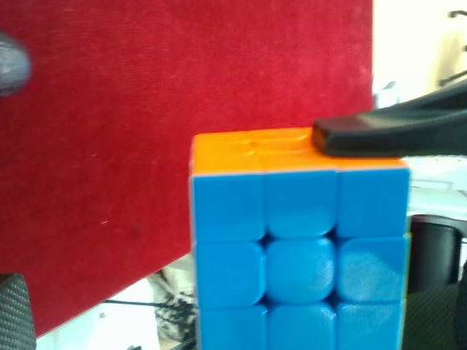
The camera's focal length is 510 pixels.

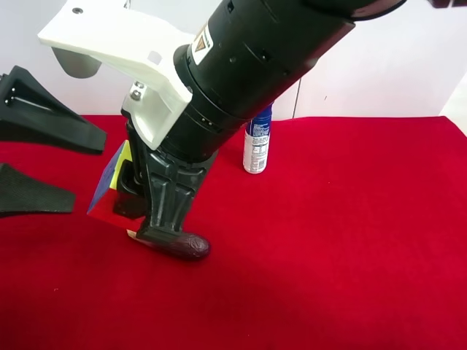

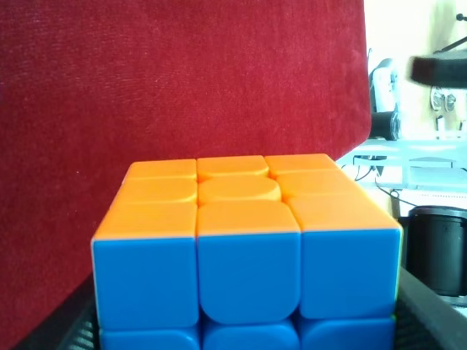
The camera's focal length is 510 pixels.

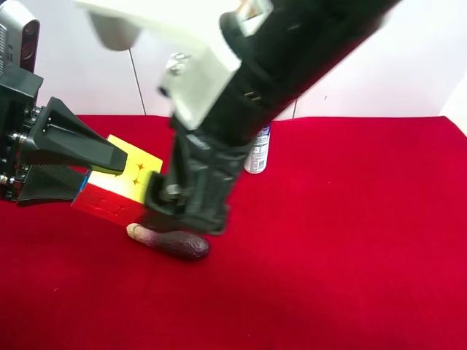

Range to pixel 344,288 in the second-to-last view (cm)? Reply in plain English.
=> It's roughly 8.8 cm from the lens.
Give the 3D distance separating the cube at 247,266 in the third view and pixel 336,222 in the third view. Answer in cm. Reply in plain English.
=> Close to 1.7 cm.
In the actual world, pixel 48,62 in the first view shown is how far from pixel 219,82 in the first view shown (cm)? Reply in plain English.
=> Around 20.2 cm.
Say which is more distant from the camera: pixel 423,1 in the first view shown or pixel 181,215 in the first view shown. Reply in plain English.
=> It's pixel 423,1 in the first view shown.
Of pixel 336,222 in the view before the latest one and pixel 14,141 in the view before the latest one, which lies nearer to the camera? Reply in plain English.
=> Pixel 336,222 in the view before the latest one is the nearer one.
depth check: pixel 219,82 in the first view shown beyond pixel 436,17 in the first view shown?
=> no
